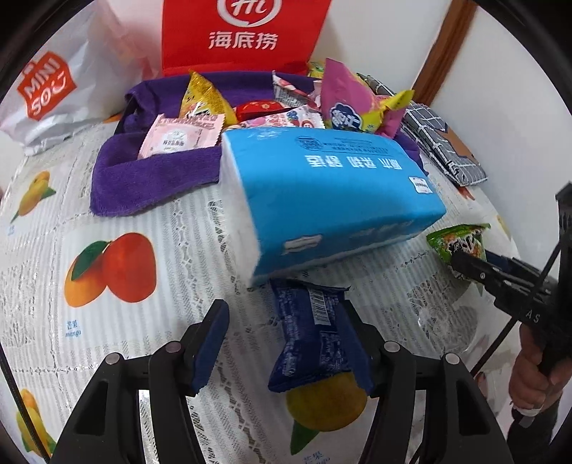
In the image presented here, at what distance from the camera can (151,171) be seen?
0.404 ft

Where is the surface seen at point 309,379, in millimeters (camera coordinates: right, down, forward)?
(14, 68, 99)

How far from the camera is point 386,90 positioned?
0.315 metres

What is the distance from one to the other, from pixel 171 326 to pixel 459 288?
258 millimetres

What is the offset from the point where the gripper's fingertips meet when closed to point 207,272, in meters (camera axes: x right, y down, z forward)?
(-0.047, -0.019, 0.002)

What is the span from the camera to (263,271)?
0.107 m

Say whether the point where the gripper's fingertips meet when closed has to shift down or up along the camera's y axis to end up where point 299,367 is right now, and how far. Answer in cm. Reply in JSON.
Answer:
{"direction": "down", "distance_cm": 2.4}

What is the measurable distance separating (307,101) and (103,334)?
254mm

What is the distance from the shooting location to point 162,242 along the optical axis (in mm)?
134

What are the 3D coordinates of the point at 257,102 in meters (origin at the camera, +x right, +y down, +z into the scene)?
(-0.022, -0.135, 0.170)

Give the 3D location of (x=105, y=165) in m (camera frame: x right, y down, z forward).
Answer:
(-0.127, -0.060, 0.112)

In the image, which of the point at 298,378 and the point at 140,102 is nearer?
the point at 298,378

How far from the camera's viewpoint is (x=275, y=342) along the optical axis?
0.120 metres

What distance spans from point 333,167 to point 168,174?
10.8 centimetres

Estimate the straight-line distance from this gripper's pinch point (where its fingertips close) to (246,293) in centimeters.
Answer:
2.2

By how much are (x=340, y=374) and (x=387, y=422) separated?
80mm

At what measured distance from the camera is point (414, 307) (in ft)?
0.495

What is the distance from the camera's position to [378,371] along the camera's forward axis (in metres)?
0.065

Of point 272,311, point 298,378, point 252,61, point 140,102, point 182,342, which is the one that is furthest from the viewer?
point 252,61

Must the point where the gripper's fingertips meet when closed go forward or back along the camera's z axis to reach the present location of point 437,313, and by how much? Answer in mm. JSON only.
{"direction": "forward", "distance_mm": 21}

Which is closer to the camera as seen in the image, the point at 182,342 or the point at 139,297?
the point at 182,342

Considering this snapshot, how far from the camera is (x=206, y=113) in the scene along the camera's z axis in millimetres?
165

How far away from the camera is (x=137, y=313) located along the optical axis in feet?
0.356

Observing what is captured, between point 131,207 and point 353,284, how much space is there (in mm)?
170

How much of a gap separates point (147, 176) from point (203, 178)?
0.042 m

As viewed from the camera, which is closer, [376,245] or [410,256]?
[376,245]

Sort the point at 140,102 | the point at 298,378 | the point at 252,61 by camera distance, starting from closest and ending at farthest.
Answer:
the point at 298,378 → the point at 140,102 → the point at 252,61
